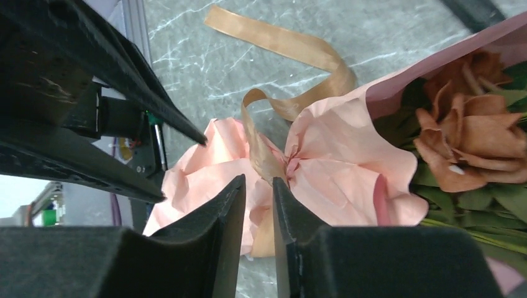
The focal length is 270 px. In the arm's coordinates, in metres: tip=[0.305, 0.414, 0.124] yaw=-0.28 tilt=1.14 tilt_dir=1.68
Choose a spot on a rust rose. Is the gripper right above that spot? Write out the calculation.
Rust rose: pixel (471, 142)
Where the gripper would land: (318, 181)
Offset right in the image ≈ 0.095 m
Offset up in the image ≈ 0.017 m
Image right, in the arm's axes = (cos(yaw), sin(yaw)) = (cos(-0.28), sin(-0.28)) = (0.961, -0.276)
Image up, in the arm's axes = (-sin(yaw), cos(yaw)) = (0.276, 0.961)
Move = offset right × image right + offset up × image up = 0.095 × (0.961, -0.276) + 0.017 × (0.276, 0.961) = (0.096, -0.010) m
Target = tip + move = (0.305, 0.414) + (0.096, -0.010) = (0.401, 0.404) m
Distance to move = √(0.096² + (-0.010)²) = 0.097 m
Lined up (within 0.02 m)? 0.097 ≥ 0.02, so no
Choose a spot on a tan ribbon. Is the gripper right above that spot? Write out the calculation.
Tan ribbon: pixel (301, 46)
Where the gripper would land: (318, 181)
Offset right in the image ≈ -0.037 m
Offset up in the image ≈ 0.134 m
Image right, in the arm's axes = (cos(yaw), sin(yaw)) = (cos(-0.28), sin(-0.28)) = (0.961, -0.276)
Image up, in the arm's axes = (-sin(yaw), cos(yaw)) = (0.276, 0.961)
Move = offset right × image right + offset up × image up = -0.037 × (0.961, -0.276) + 0.134 × (0.276, 0.961) = (0.001, 0.139) m
Target = tip + move = (0.305, 0.414) + (0.001, 0.139) = (0.306, 0.553) m
Distance to move = √(0.001² + 0.139²) = 0.139 m
Lined up (within 0.02 m)? 0.139 ≥ 0.02, so no
